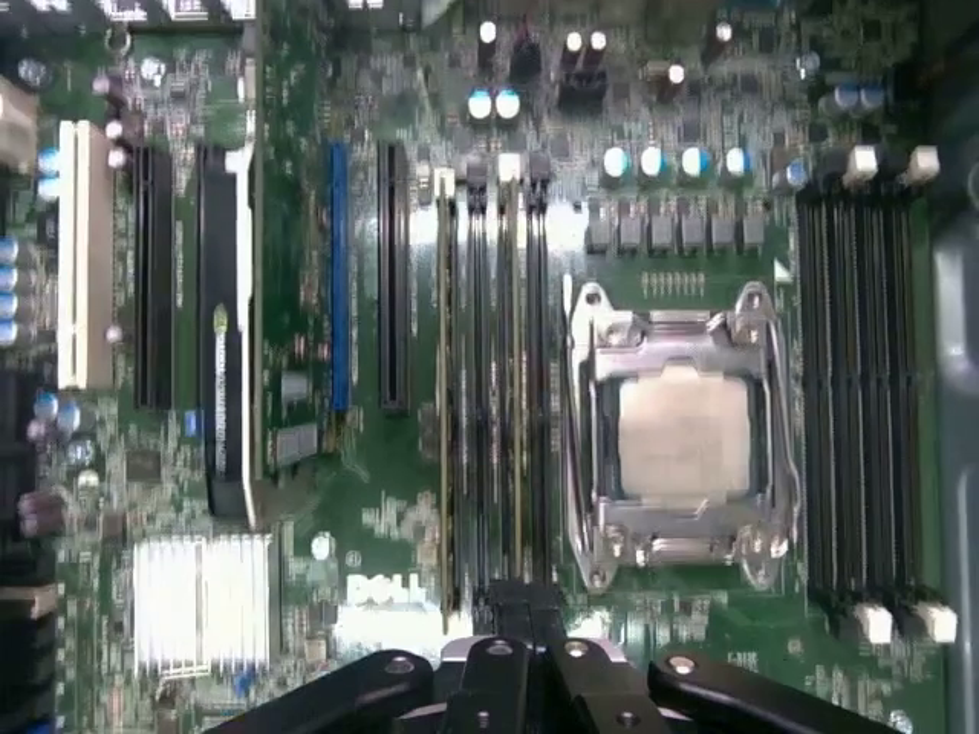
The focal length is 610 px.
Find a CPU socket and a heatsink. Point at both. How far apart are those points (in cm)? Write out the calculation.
CPU socket: at (681, 474), depth ≈ 20.0 cm
Heatsink: at (199, 587), depth ≈ 19.6 cm
Gap in the image plane ≈ 16.2 cm
Depth gap = 20.0 - 19.6 = 0.4 cm
Distance = √(gap in the image plane² + depth gap²) = √(16.2² + 0.4²) = 16.2 cm
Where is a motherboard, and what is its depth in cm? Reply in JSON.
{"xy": [406, 305], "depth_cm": 20.6}
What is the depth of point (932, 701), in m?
0.204
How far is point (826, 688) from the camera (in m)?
0.205
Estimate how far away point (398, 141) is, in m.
0.209
